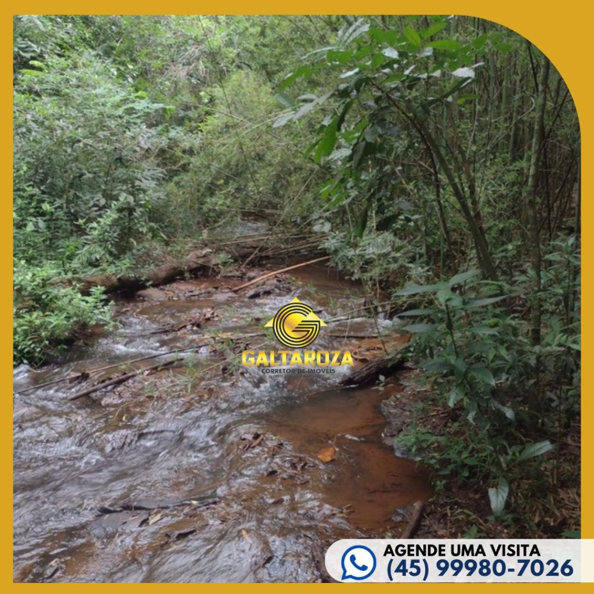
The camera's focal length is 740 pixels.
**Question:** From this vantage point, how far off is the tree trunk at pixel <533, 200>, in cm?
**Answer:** 476

